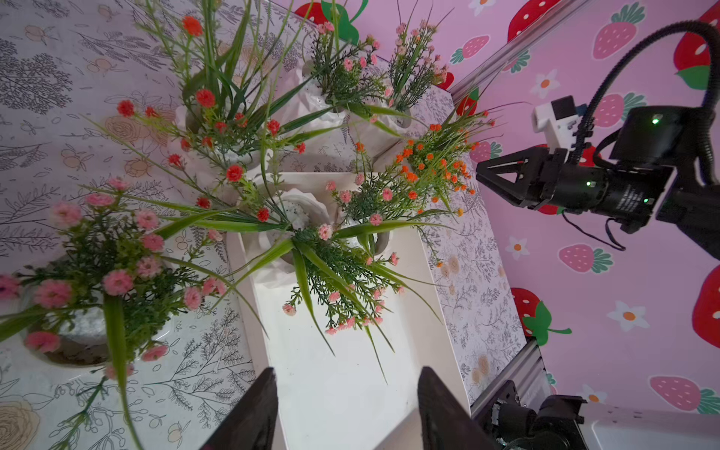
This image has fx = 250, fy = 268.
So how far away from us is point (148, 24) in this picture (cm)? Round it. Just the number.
29
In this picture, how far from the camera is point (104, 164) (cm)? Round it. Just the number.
24
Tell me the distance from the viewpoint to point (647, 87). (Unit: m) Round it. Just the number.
0.51
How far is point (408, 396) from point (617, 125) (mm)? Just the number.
686
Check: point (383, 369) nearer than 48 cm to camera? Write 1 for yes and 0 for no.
1
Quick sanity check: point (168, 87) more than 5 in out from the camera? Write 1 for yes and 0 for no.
1
